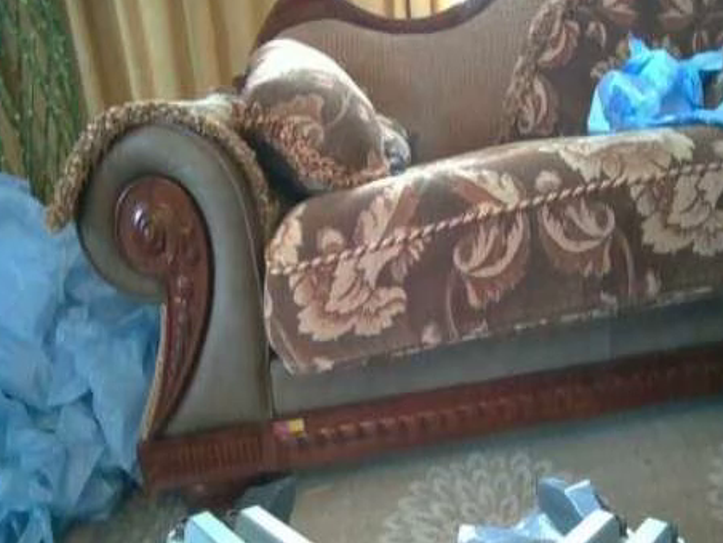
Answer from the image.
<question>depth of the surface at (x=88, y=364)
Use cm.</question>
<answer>Approximately 115.9 cm.</answer>
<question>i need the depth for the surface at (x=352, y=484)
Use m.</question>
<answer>1.104 m, roughly.</answer>
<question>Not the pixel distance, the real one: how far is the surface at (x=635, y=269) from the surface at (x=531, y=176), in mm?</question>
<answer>Approximately 220 mm.</answer>
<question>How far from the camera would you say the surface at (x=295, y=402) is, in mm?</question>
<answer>The depth is 1017 mm.</answer>
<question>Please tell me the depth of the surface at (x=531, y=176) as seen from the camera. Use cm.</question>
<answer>The depth is 91.5 cm.</answer>
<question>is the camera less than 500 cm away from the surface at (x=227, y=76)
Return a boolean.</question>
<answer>true</answer>
